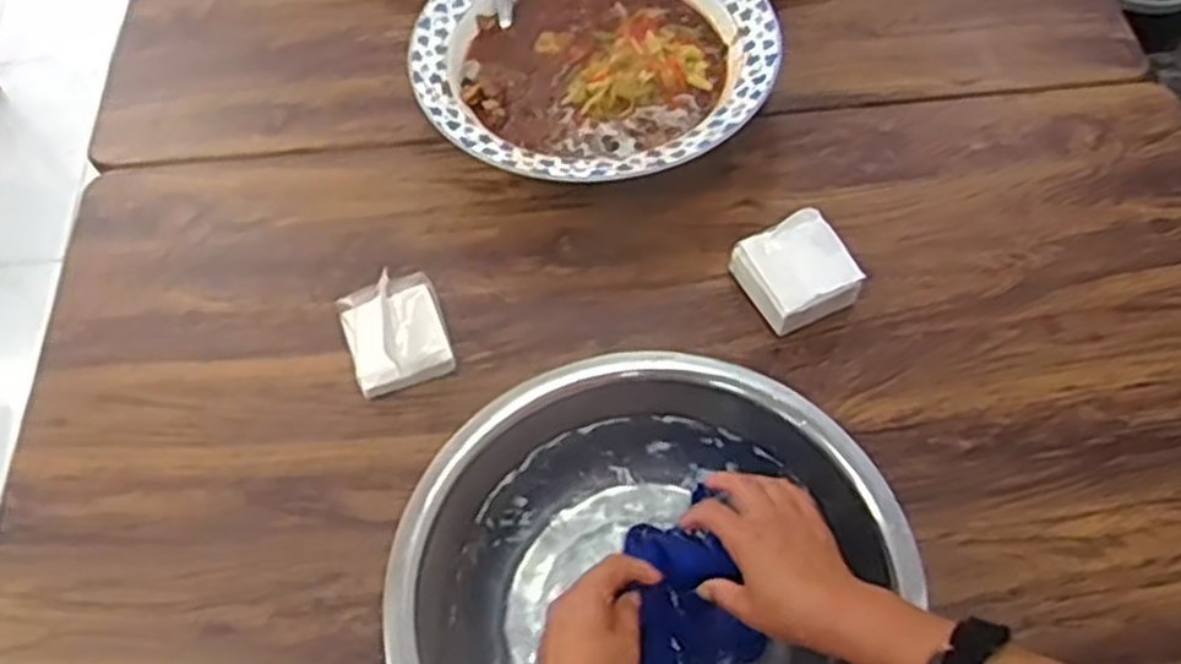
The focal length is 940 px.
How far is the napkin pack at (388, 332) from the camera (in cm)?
87.5
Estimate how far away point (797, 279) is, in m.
0.86
